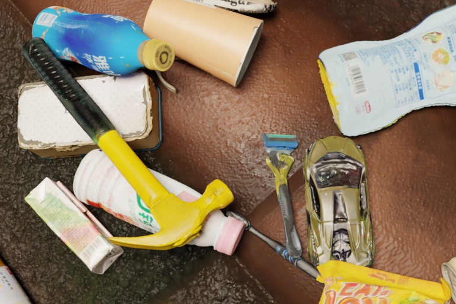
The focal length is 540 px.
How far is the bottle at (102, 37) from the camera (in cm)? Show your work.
Edges: (32, 25), (173, 61)
Physical size ≈ 16.6 cm
Size in the image = √((173 − 32)² + (61 − 25)²) = 146 px
Distance = focal length × physical size / size in the image = 540 × 16.6 / 146 = 61.4 cm
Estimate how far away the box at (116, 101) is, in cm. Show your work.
Edges: (16, 122), (161, 109)
Physical size ≈ 17.6 cm
Size in the image = √((161 − 16)² + (122 − 109)²) = 146 px
Distance = focal length × physical size / size in the image = 540 × 17.6 / 146 = 65.1 cm
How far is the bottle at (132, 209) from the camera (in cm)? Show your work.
Edges: (77, 168), (240, 239)
Physical size ≈ 20.3 cm
Size in the image = √((240 − 77)² + (239 − 168)²) = 178 px
Distance = focal length × physical size / size in the image = 540 × 20.3 / 178 = 61.6 cm
